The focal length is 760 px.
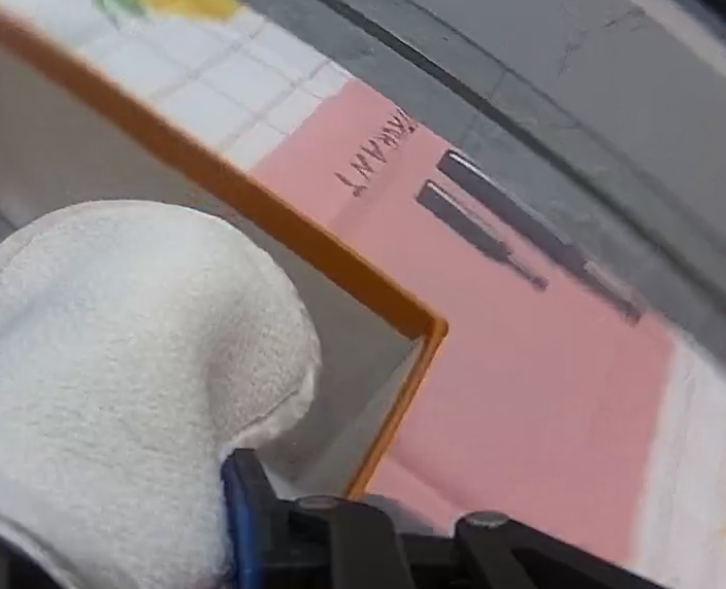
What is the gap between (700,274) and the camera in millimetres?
1461

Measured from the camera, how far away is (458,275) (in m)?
0.431

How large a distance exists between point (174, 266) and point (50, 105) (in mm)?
152

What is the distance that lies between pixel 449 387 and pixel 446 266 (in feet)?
0.261

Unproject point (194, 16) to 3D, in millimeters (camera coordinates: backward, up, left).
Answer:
(-471, 181, 103)

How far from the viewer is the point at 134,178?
0.255 m

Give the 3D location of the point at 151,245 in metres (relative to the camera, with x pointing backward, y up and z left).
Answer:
(-0.134, 0.009, 0.038)

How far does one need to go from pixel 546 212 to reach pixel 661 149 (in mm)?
419

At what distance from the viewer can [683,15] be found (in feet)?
4.917

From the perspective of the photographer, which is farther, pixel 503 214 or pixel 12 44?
pixel 503 214

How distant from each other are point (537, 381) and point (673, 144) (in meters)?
1.283

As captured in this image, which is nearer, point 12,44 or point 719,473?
point 12,44

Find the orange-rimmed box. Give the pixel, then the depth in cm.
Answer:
[403, 310], 24.1 cm

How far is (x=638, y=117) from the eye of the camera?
1.513m

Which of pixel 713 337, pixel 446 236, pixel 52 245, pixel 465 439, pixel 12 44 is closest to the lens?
pixel 52 245

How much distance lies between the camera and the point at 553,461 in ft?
1.263

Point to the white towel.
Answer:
(114, 351)

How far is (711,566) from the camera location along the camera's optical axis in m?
0.401

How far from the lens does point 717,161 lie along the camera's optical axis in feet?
4.885
